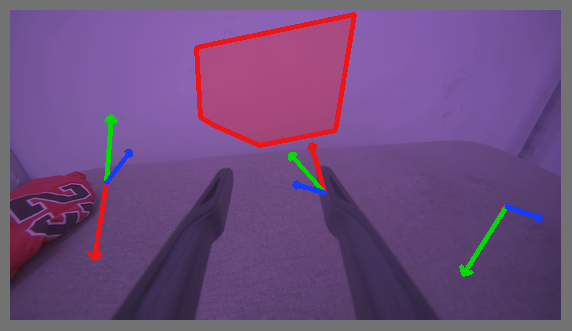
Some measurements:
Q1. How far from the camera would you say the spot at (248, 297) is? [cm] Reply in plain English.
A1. The camera sees the spot at (248, 297) at a depth of 19cm.

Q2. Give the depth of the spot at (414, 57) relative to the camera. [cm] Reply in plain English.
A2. From where the picture was taken, the spot at (414, 57) is about 64cm away.

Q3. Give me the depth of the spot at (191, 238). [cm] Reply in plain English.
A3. In this image, the depth of the spot at (191, 238) is roughly 7cm.

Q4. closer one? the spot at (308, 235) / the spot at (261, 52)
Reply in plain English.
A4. Checking the spot at (308, 235) against the spot at (261, 52), the one with less depth is the spot at (308, 235).

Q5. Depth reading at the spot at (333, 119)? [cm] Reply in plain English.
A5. Relative to the camera, the spot at (333, 119) sits at a depth of 68cm.

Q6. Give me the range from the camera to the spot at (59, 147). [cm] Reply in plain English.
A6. From the lens, the spot at (59, 147) is about 57cm away.

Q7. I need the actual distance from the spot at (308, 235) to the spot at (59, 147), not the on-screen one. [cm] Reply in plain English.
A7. As the crow flies, the spot at (308, 235) to the spot at (59, 147) is 74cm.

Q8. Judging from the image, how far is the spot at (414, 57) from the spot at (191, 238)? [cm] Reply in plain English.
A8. The distance of the spot at (414, 57) from the spot at (191, 238) is about 79cm.

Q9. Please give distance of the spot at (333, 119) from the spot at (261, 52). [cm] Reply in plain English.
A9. distance from the spot at (333, 119) to the spot at (261, 52) is roughly 29cm

